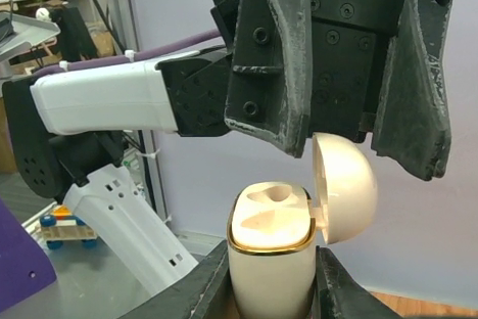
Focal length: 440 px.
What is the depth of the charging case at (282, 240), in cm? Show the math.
True size ≈ 5.2 cm
Edge pixels: (238, 307), (351, 141)
Size in pixels = √((351 - 238)² + (307 - 141)²) = 201 px
Depth = focal length × true size / size in pixels = 440 × 5.2 / 201 = 11.4 cm
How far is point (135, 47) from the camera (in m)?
0.683
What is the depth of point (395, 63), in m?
0.164
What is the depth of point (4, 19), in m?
0.610
